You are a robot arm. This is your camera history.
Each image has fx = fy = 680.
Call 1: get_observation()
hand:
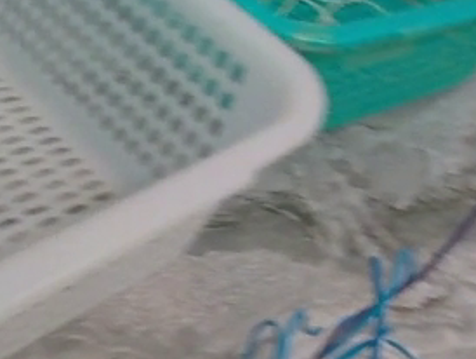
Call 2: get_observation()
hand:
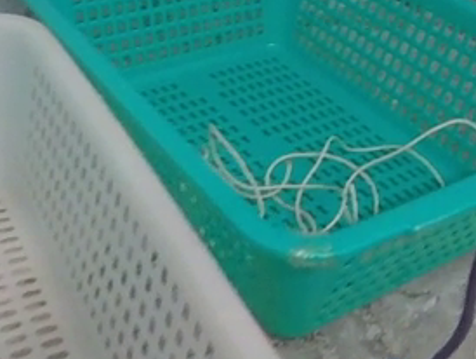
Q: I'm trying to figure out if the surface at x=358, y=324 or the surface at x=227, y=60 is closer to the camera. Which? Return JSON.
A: {"answer": "surface at x=358, y=324"}
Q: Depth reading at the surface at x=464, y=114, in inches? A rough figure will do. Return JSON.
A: {"answer_in": 19}
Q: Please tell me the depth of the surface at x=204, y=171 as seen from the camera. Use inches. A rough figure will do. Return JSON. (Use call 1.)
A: {"answer_in": 9}
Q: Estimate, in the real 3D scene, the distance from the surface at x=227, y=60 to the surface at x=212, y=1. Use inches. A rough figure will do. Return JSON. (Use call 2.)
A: {"answer_in": 2}
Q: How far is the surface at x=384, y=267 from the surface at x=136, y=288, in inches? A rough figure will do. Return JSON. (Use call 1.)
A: {"answer_in": 5}
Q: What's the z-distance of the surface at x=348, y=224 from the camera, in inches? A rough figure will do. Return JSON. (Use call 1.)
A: {"answer_in": 15}
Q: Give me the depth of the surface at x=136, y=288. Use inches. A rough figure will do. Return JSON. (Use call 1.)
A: {"answer_in": 12}
